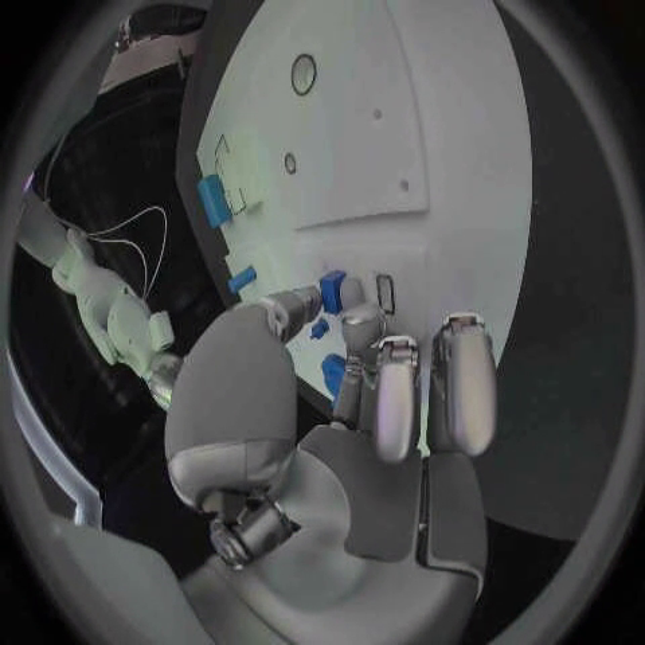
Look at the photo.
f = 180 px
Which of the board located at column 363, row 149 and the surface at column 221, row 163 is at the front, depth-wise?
Should be the board located at column 363, row 149.
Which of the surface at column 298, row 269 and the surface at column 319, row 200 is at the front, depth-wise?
Should be the surface at column 319, row 200.
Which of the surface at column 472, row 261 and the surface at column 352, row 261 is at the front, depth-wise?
Should be the surface at column 472, row 261.
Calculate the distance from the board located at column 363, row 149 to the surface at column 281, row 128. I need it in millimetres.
Somewhere around 68 mm.
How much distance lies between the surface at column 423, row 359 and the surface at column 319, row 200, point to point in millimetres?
Best guess: 118 mm.
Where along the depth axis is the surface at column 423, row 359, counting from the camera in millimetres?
Its depth is about 124 mm.
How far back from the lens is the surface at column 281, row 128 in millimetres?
100 mm, roughly.
